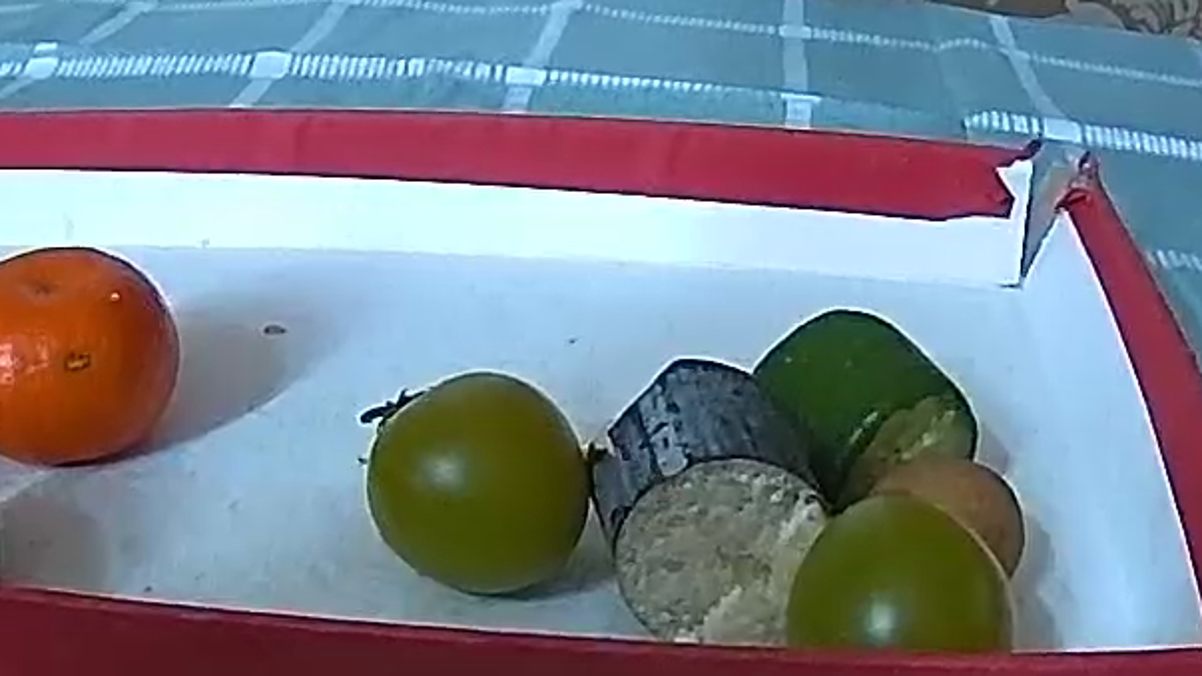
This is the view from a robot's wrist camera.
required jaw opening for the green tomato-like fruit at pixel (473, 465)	3 centimeters
